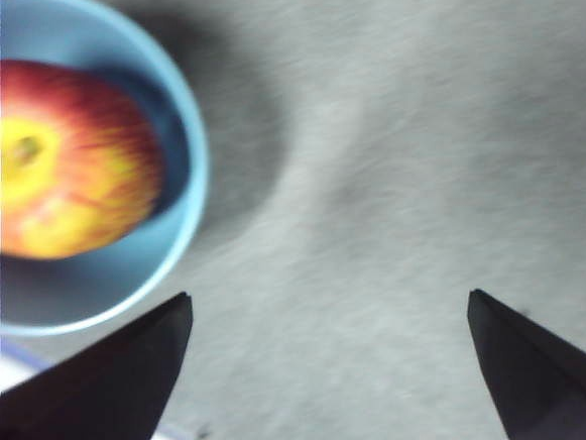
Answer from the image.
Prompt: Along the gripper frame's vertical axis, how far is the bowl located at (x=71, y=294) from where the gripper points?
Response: 28 mm down

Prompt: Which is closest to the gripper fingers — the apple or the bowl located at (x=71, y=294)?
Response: the apple

